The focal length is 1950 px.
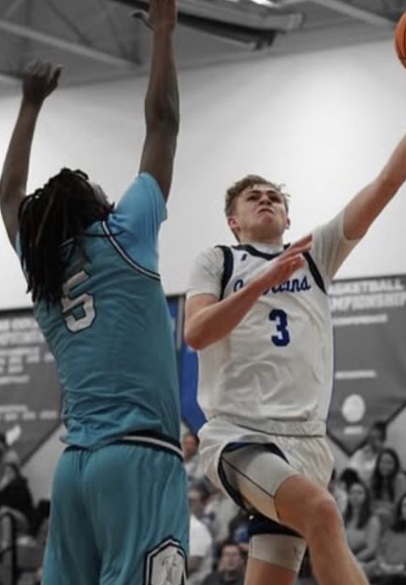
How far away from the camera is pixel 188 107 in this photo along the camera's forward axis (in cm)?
2557

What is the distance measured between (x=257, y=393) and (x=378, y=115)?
16.6 metres

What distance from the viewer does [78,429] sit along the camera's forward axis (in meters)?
6.17

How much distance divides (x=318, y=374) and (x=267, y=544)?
0.69 meters

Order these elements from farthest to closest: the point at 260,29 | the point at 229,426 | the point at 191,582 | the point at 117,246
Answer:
1. the point at 260,29
2. the point at 191,582
3. the point at 229,426
4. the point at 117,246

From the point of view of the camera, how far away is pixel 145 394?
20.1 feet

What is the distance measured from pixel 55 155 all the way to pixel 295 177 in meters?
3.79

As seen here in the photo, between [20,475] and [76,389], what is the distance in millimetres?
18233

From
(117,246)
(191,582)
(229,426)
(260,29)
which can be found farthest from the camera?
(260,29)

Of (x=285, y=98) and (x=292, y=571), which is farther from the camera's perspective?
(x=285, y=98)

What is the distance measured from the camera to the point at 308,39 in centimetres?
2475

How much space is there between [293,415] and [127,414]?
150 cm

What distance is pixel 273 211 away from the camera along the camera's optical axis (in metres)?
7.77

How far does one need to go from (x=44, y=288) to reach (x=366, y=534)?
14.0 metres

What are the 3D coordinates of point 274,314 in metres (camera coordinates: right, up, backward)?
(0.28, -0.09, -7.56)

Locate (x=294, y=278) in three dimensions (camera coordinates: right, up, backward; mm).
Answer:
(354, 56, -7586)

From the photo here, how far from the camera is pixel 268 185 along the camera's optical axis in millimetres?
7887

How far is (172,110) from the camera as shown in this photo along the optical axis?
648 cm

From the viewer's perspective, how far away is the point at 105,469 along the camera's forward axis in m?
6.02

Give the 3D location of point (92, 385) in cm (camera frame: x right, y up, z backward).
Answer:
(-35, -29, -618)

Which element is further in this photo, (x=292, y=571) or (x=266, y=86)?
(x=266, y=86)

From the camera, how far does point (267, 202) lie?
7.78 metres
